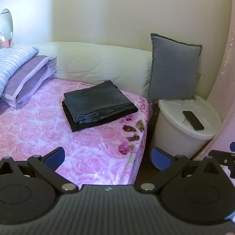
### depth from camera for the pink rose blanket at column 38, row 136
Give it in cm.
approximately 51.3 cm

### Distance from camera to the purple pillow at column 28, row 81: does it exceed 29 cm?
yes

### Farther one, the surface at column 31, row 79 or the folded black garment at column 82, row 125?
the surface at column 31, row 79

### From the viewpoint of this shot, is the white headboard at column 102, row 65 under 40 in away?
yes

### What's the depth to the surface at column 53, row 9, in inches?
approximately 27.6 in

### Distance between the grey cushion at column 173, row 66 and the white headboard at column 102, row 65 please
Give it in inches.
approximately 17.0 in

